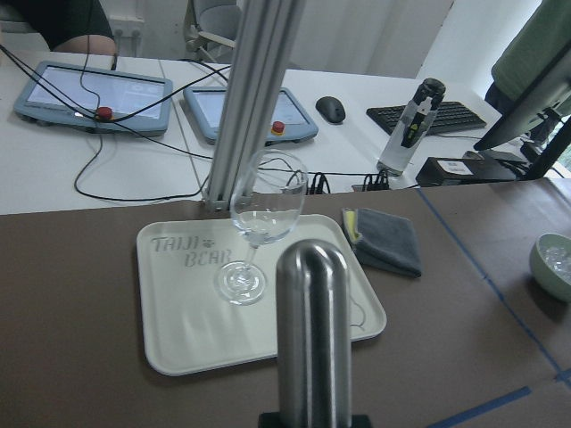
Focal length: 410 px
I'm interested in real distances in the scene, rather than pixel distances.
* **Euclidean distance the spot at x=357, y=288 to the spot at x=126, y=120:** 0.612 m.
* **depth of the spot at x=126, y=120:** 0.886 m.
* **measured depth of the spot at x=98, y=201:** 0.740 m.
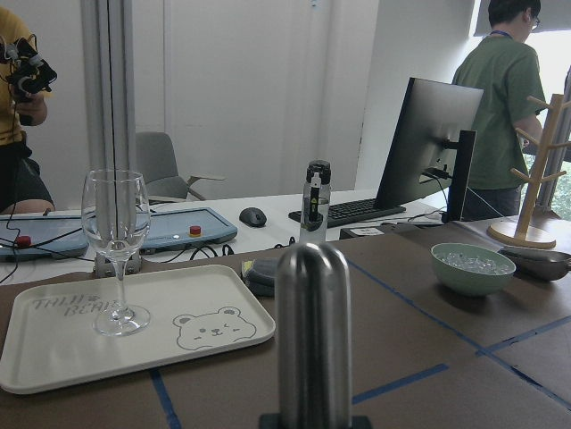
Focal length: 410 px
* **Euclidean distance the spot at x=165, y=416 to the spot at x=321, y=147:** 2.366 m.
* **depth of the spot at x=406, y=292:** 0.687 m.
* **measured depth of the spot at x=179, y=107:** 2.544 m.
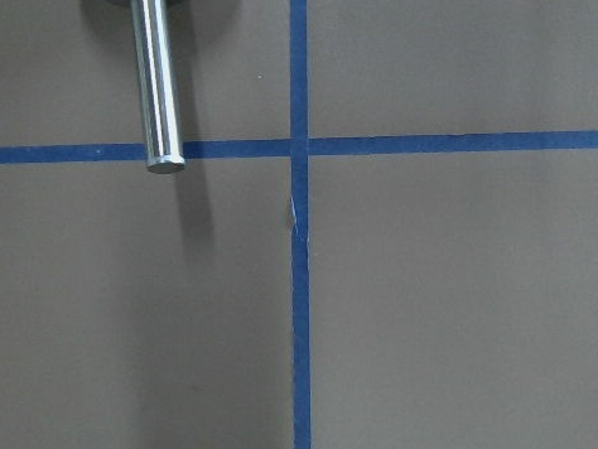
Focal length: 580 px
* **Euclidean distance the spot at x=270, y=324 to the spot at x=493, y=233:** 0.137 m.
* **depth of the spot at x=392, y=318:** 0.327 m.
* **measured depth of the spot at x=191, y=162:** 0.346 m.
